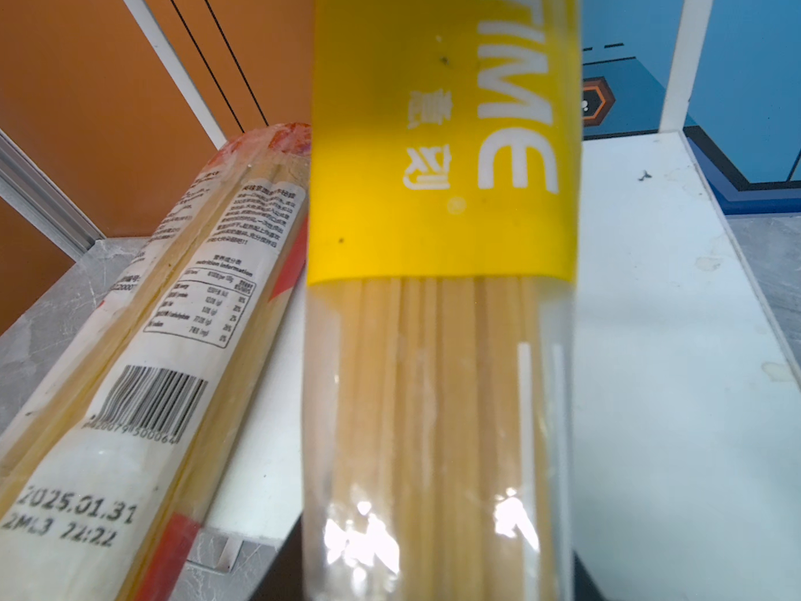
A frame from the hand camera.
Should the TCP slide left or right to align with the long yellow spaghetti bag located at x=68, y=543?
(1) left
(2) right
Answer:
(1)
Do the fingers need to come up or go down in the wrist cam's view to aim at the long yellow spaghetti bag located at x=68, y=543?
(1) down
(2) up
Answer:
(1)
